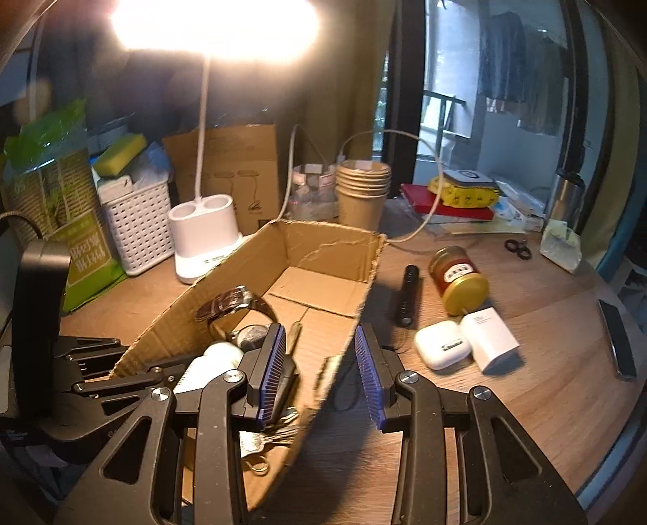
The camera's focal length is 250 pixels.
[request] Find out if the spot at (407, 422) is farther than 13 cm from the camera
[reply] No.
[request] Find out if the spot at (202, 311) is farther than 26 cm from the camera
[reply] No.
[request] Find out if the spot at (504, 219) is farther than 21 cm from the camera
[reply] Yes.
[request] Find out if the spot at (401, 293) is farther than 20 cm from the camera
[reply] Yes.
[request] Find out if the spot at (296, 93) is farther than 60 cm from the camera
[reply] No.
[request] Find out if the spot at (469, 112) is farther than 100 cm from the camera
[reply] Yes.
